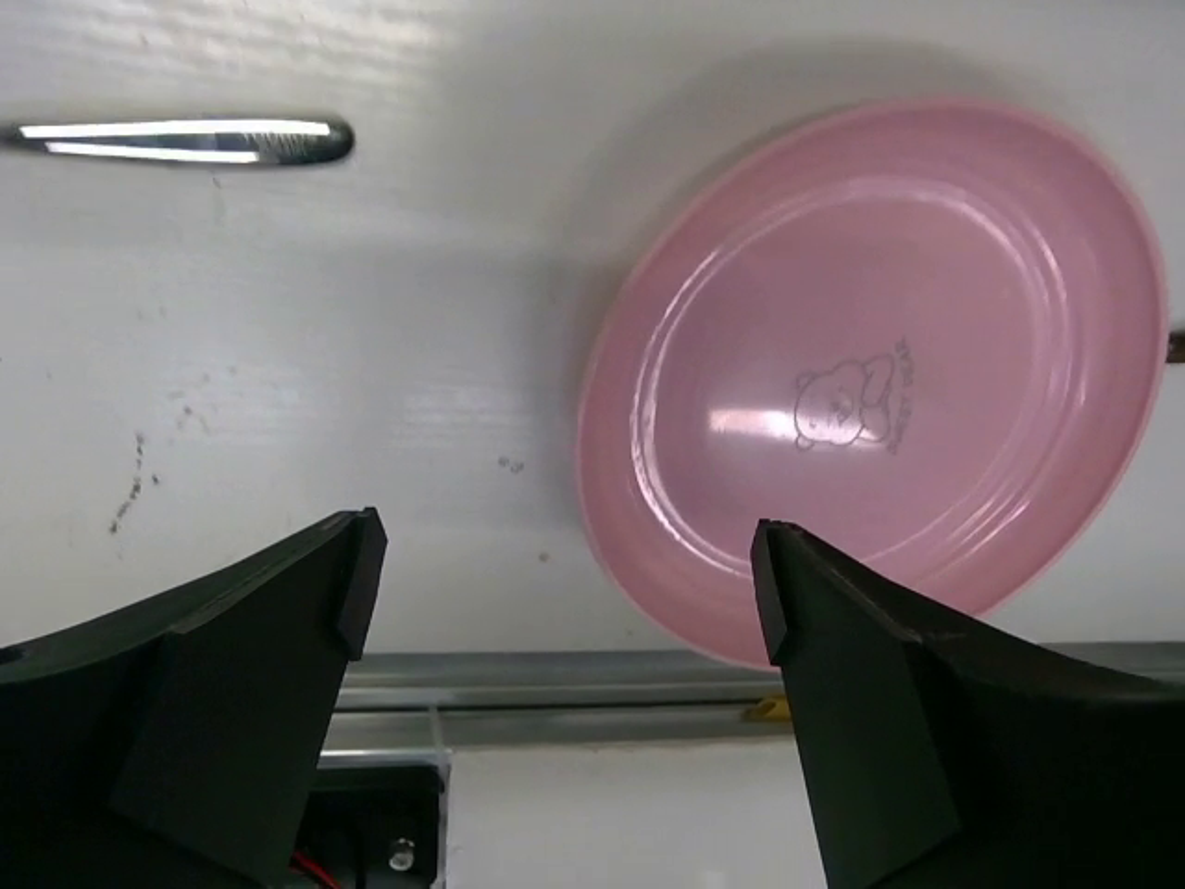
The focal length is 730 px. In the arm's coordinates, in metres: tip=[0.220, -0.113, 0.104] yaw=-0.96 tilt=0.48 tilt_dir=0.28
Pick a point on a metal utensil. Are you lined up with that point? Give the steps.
Metal utensil: pixel (187, 139)
Spot straight below the gripper: (525, 376)
Gap right in the picture ≈ -0.089 m
Gap up in the picture ≈ 0.072 m
Picture right, in the arm's axes = (cos(yaw), sin(yaw)) = (cos(-0.96), sin(-0.96)) = (0.574, -0.819)
Picture up, in the arm's axes = (-sin(yaw), cos(yaw)) = (0.819, 0.574)
Move = gap right × picture right + gap up × picture up = -0.089 × (0.574, -0.819) + 0.072 × (0.819, 0.574) = (0.008, 0.114) m
New position = tip + move = (0.220, -0.113) + (0.008, 0.114) = (0.228, 0.001) m
Distance to move = √(0.008² + 0.114²) = 0.114 m
Lined up (within 0.02 m)? 0.114 ≥ 0.02, so no
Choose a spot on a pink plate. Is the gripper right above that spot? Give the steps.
Pink plate: pixel (891, 343)
Spot straight below the gripper: (525, 376)
Gap right in the picture ≈ 0.125 m
Gap up in the picture ≈ 0.008 m
Picture right, in the arm's axes = (cos(yaw), sin(yaw)) = (cos(-0.96), sin(-0.96)) = (0.574, -0.819)
Picture up, in the arm's axes = (-sin(yaw), cos(yaw)) = (0.819, 0.574)
Move = gap right × picture right + gap up × picture up = 0.125 × (0.574, -0.819) + 0.008 × (0.819, 0.574) = (0.078, -0.098) m
New position = tip + move = (0.220, -0.113) + (0.078, -0.098) = (0.298, -0.211) m
Distance to move = √(0.078² + (-0.098)²) = 0.125 m
Lined up (within 0.02 m)? 0.125 ≥ 0.02, so no
